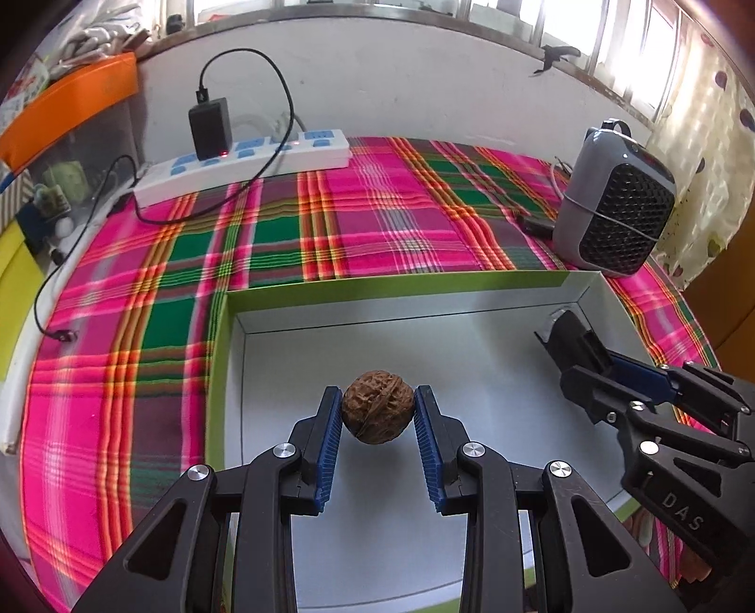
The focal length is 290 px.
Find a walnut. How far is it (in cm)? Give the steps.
Pixel: (378, 403)
Edges: (351, 433), (403, 381)
Span in the image = sqrt((403 - 351)**2 + (433 - 381)**2) = 74 px
Real span ~ 2.8 cm
Distance from the camera = focal length * real span / span in the image = 290 * 2.8 / 74 = 11.0 cm
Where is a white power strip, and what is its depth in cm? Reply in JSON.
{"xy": [318, 150], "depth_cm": 25.9}
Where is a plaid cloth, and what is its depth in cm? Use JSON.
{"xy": [140, 399], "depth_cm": 11.9}
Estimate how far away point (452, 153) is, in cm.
34.9
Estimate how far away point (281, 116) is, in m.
0.346
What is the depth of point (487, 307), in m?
0.170
